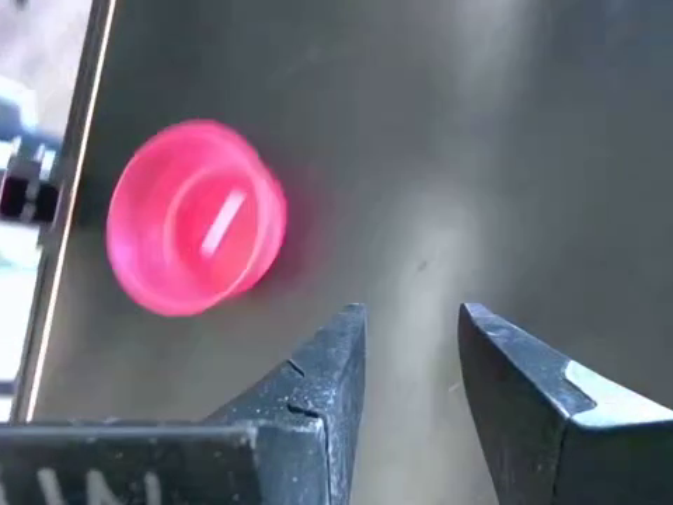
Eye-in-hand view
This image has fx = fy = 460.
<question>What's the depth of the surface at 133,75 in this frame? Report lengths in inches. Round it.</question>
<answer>~15 in.</answer>
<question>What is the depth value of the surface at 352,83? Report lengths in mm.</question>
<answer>~318 mm.</answer>
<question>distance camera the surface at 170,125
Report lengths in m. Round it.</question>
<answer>~0.37 m.</answer>
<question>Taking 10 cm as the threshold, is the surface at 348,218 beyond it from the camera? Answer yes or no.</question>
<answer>Yes.</answer>
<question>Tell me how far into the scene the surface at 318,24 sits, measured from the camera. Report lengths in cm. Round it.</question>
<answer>~33 cm.</answer>
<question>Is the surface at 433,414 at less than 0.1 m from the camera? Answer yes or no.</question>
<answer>No.</answer>
